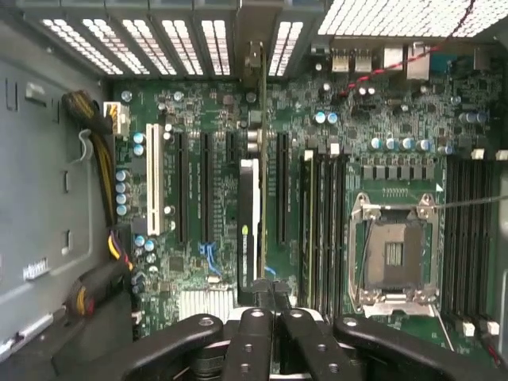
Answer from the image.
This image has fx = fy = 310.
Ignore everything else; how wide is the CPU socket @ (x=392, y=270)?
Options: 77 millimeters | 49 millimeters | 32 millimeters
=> 77 millimeters
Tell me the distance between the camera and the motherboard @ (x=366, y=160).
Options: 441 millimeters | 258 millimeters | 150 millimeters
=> 258 millimeters
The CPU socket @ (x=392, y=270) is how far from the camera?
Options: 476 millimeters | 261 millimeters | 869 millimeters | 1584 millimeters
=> 261 millimeters
